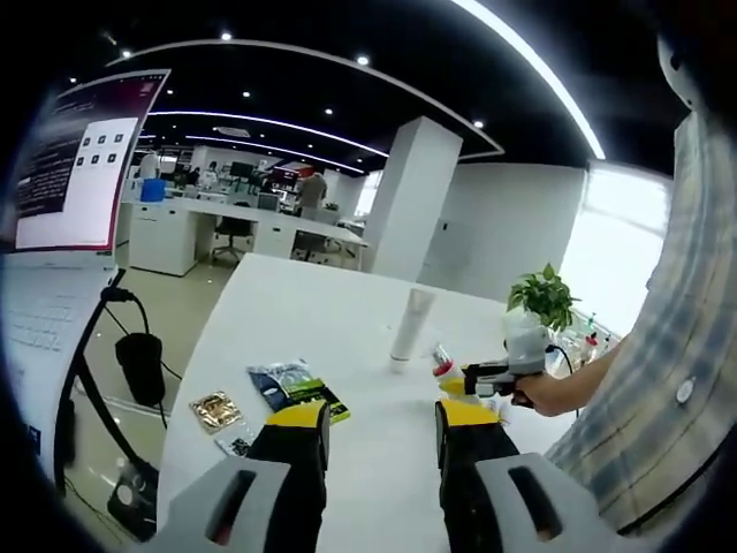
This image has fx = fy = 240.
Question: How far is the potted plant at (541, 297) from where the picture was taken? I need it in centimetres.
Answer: It's roughly 97.5 centimetres from the lens.

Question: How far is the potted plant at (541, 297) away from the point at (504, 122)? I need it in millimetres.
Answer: Just about 2468 millimetres.

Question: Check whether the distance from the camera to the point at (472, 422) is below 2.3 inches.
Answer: no

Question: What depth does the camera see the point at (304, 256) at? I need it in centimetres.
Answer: About 335.2 centimetres.

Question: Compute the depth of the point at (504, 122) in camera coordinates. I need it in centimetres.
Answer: Estimated at 211.4 centimetres.

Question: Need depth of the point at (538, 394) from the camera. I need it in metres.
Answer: It's roughly 0.301 metres from the lens.

